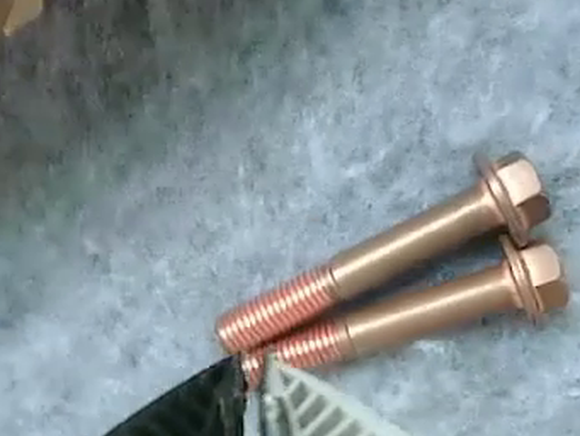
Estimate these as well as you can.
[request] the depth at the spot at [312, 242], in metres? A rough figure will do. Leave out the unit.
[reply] 0.17
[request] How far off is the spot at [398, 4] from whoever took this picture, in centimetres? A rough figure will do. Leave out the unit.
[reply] 16
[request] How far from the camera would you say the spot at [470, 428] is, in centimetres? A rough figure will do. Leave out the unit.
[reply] 18
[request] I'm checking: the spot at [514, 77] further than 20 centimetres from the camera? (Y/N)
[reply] N
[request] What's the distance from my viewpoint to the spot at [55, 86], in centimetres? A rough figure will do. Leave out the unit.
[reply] 16
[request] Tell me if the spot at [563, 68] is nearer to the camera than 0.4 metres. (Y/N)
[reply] Y
